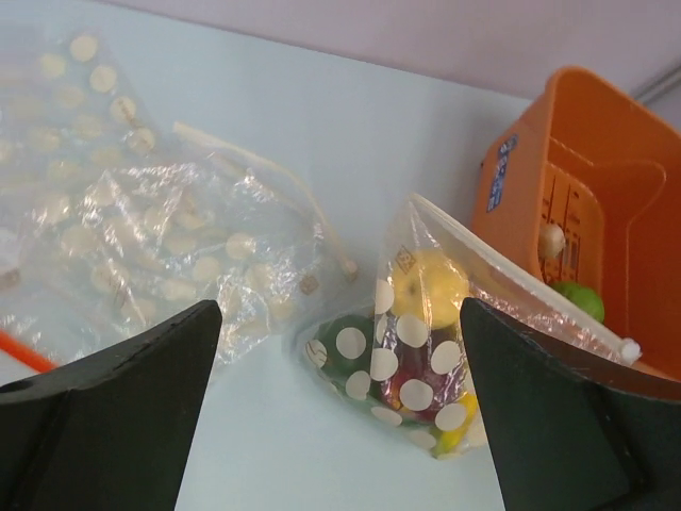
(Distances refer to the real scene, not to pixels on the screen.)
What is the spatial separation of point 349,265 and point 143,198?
0.236 m

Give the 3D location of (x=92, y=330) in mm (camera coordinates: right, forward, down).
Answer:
(-220, 359, 69)

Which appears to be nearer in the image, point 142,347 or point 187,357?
point 142,347

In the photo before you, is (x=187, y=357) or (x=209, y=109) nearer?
(x=187, y=357)

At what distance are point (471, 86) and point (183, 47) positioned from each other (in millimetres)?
472

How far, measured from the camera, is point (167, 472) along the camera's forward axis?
0.345 feet

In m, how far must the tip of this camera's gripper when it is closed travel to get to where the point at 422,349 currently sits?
0.215

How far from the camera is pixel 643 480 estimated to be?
63mm

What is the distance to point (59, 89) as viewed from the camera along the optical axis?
17.33 inches

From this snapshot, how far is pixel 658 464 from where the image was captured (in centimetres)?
5.9

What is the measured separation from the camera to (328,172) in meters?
0.544

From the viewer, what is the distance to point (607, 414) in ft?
0.223

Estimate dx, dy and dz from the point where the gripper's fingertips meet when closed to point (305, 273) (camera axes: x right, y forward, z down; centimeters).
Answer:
(-4.2, 32.8, 0.7)

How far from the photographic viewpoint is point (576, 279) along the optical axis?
0.599m

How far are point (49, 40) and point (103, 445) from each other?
54.9 cm

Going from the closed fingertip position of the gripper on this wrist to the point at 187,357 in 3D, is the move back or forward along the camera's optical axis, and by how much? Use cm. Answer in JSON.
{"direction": "back", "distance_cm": 3.1}

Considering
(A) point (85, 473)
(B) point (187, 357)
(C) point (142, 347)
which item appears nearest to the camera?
(A) point (85, 473)

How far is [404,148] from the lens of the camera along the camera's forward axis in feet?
2.002

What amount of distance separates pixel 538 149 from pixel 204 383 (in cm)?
45.0

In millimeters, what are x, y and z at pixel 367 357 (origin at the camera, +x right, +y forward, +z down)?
(22, 374, 95)

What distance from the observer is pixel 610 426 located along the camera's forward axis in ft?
0.220

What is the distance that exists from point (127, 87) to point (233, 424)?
0.389 m

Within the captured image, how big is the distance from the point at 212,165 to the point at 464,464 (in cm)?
43.8

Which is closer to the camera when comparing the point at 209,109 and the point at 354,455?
the point at 354,455

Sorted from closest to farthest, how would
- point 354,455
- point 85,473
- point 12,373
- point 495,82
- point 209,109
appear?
point 85,473
point 12,373
point 354,455
point 209,109
point 495,82

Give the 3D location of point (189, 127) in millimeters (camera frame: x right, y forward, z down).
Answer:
(-181, 487, -146)

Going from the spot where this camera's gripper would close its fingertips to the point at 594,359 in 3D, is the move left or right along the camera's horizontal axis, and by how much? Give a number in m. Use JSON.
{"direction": "right", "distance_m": 0.057}
